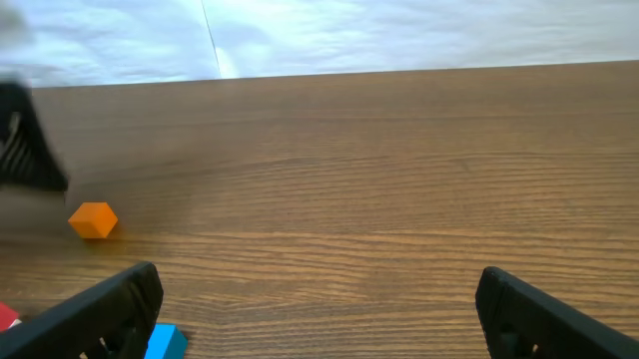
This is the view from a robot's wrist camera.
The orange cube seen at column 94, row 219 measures 4.1 cm across.
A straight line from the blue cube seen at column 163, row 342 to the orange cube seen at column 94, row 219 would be 17.2 cm long.
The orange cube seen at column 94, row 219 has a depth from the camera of 32.1 cm.
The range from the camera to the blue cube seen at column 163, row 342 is 21.7 cm.
